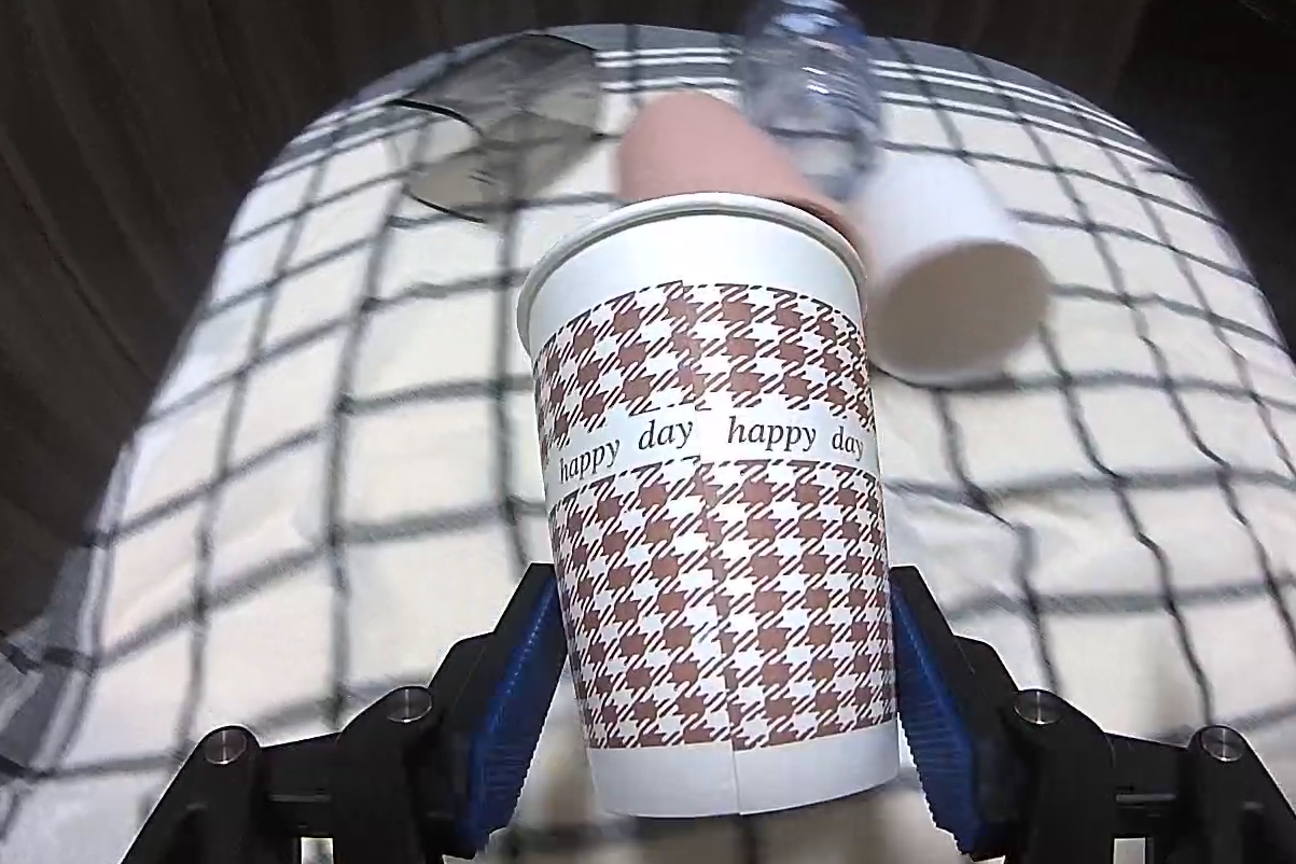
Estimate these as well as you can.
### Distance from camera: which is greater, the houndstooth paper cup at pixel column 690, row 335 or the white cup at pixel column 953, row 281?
The white cup.

